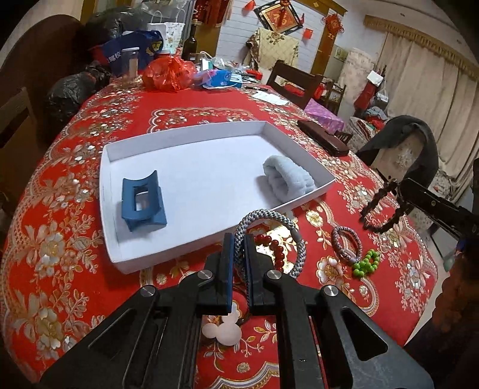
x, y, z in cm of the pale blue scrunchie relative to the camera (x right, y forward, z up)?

[7.0, 23.6, 1.8]

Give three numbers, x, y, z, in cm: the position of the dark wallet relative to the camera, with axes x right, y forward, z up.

[25.5, 42.0, 12.4]

